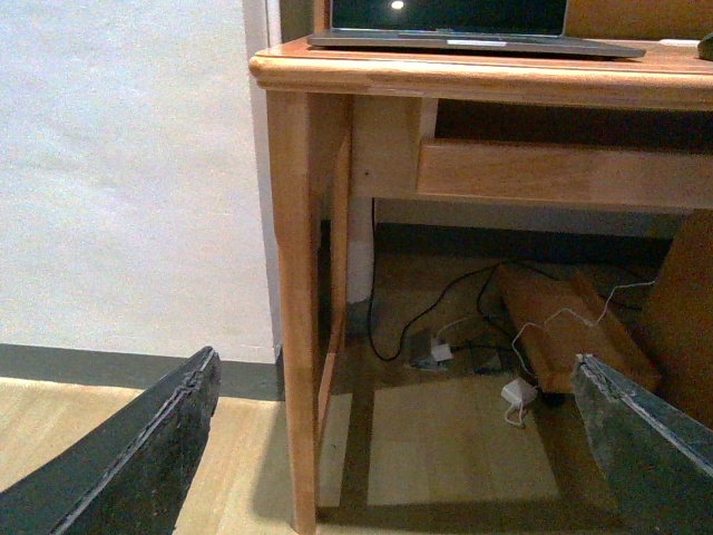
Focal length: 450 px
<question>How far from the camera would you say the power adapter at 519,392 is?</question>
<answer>1000mm</answer>
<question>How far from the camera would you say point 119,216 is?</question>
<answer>776mm</answer>
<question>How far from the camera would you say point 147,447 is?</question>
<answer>71mm</answer>
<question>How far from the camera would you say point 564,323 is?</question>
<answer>1144mm</answer>
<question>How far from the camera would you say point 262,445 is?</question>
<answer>906mm</answer>
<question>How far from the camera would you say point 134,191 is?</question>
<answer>747mm</answer>
